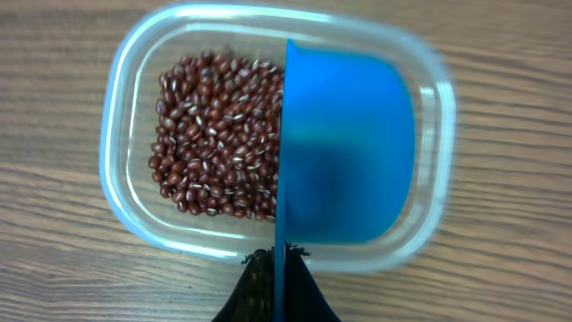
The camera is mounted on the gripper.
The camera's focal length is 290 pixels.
Is the spot at pixel (x=382, y=43) nearer the camera than the spot at pixel (x=475, y=275), or is it the reverse?

The spot at pixel (x=382, y=43).

Give me the depth of the spot at pixel (x=490, y=38). Write numbers in words.

Two hundred six millimetres.

When you look at this picture and think about how far things are from the camera, which would you say is nearer, the spot at pixel (x=490, y=279) or the spot at pixel (x=320, y=261)?

The spot at pixel (x=320, y=261).

Please give distance of the spot at pixel (x=490, y=279) from the spot at pixel (x=490, y=38). Write numbers in words.

One hundred seventy-three millimetres.

What's the length of the vector from the spot at pixel (x=475, y=275) to the spot at pixel (x=382, y=43)? Write numbers in words.

One hundred eighty millimetres.

